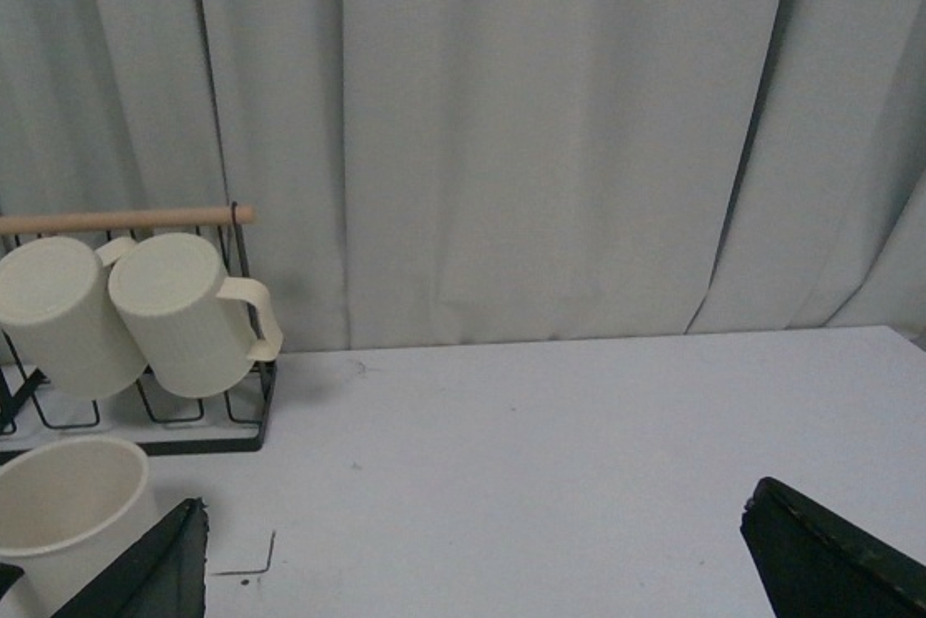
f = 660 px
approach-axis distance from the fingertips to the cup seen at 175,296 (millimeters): 305
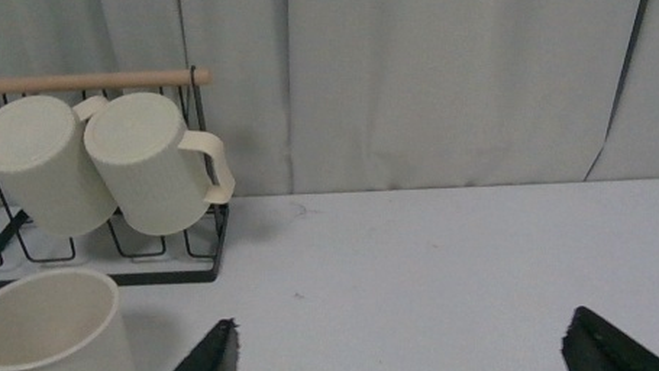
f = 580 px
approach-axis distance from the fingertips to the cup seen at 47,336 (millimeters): 224
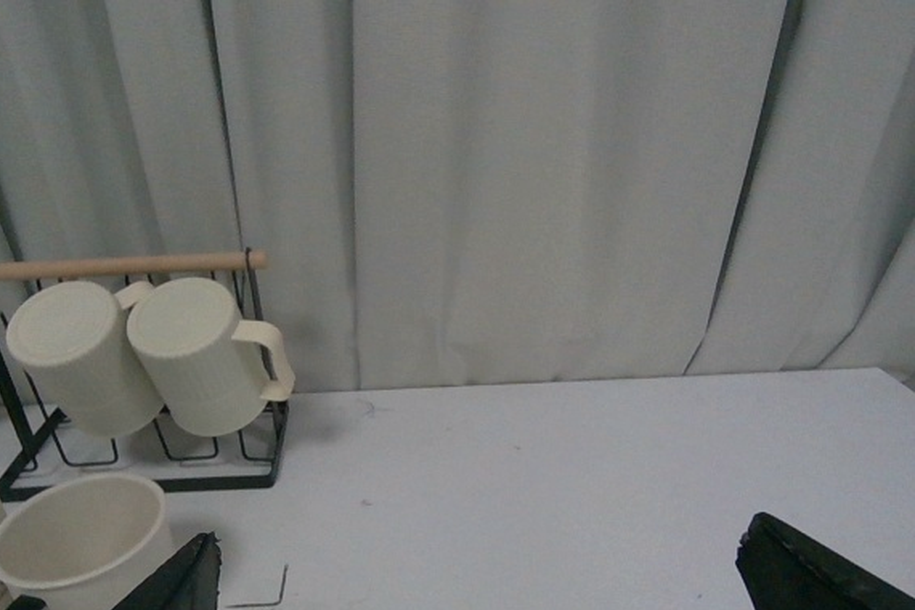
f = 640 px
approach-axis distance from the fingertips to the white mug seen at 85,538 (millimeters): 227
